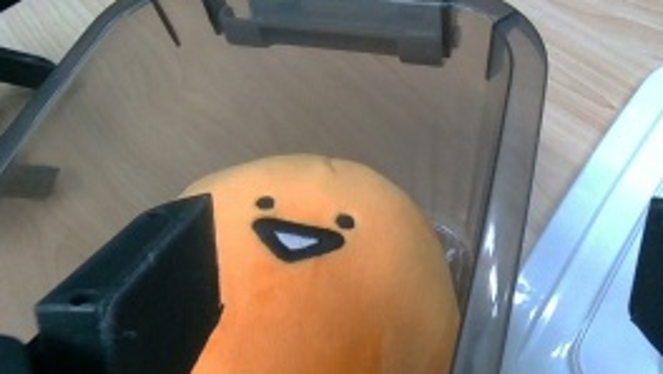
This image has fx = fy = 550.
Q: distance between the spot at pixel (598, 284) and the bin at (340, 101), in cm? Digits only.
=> 14.5
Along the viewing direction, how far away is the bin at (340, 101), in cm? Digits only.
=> 23.4
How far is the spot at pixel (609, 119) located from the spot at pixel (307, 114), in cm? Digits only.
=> 16.8
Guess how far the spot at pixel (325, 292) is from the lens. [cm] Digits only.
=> 15.9
